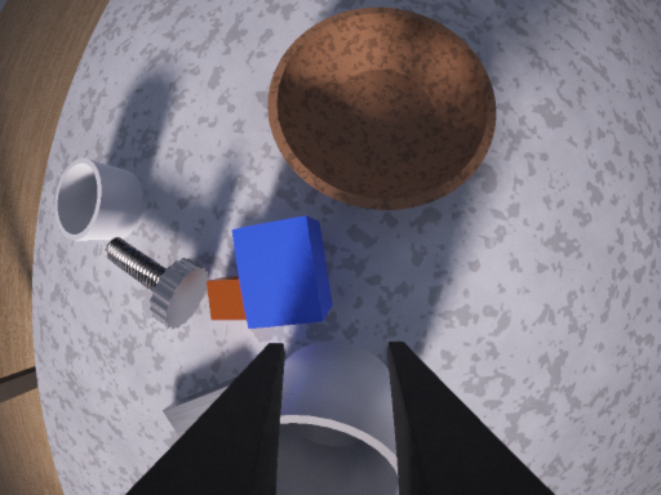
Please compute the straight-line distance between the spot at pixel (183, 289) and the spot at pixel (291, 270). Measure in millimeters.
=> About 60 millimeters.
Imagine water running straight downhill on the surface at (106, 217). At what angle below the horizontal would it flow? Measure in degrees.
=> About 89°.
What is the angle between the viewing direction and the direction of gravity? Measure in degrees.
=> About 7°.
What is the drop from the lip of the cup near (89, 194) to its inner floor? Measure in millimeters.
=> About 31 millimeters.
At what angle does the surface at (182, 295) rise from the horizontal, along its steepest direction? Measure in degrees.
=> About 90°.
